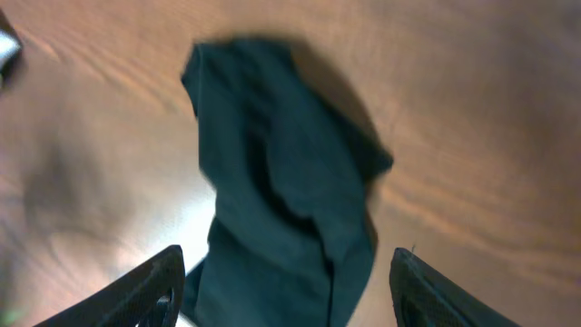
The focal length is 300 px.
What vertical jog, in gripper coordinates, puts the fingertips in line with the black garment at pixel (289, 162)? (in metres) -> 0.055 metres down.
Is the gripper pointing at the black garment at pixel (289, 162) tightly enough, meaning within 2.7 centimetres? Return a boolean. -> False
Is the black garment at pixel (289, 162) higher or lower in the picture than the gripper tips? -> Higher.
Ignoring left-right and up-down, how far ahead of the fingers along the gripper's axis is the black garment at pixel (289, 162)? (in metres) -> About 0.205 metres.
